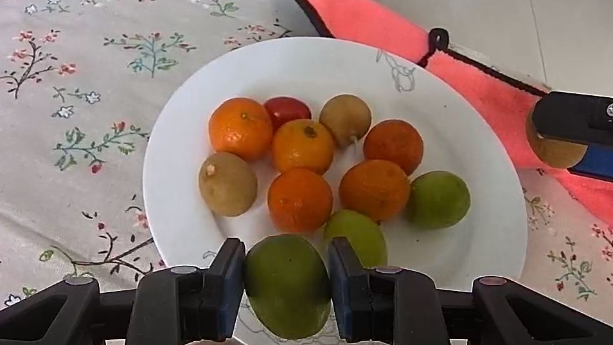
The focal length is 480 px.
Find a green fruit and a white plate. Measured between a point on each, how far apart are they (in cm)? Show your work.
Green fruit: pixel (287, 284), depth: about 13.3 cm
White plate: pixel (477, 248), depth: about 23.2 cm
Gap in the image plane: about 9.9 cm
Depth gap = 23.2 - 13.3 = 9.9 cm
Distance = sqrt(gap in the image plane^2 + depth gap^2) = sqrt(9.9^2 + 9.9^2) = 14.0 cm
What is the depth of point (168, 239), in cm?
20.1
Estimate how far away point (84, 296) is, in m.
0.087
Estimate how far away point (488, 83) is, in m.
0.297
